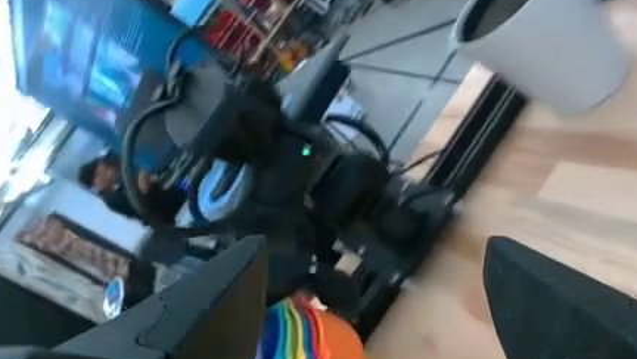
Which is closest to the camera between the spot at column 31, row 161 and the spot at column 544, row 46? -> The spot at column 544, row 46
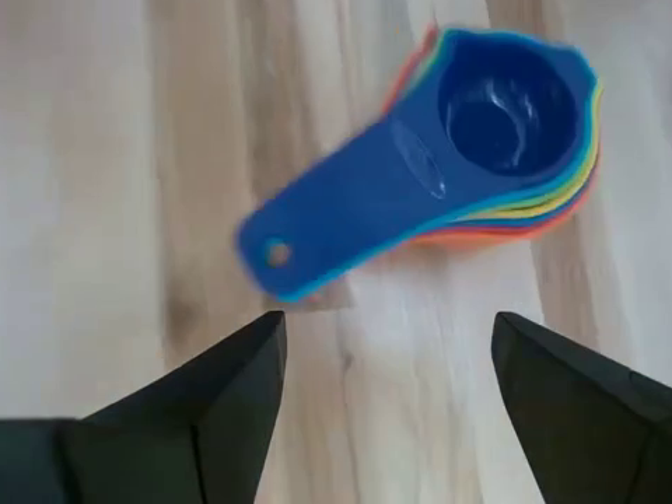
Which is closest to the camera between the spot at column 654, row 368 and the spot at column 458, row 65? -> The spot at column 458, row 65
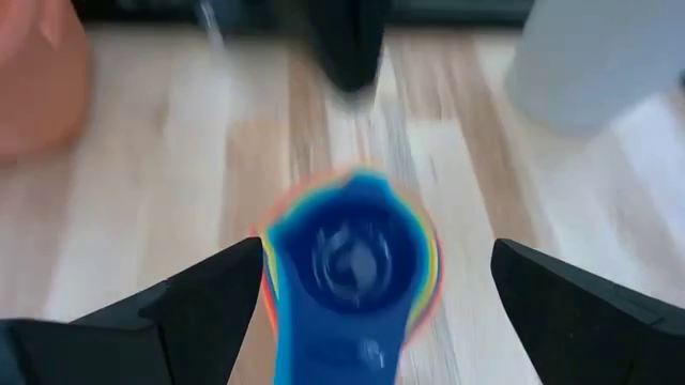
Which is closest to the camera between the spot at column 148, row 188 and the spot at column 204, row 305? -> The spot at column 204, row 305
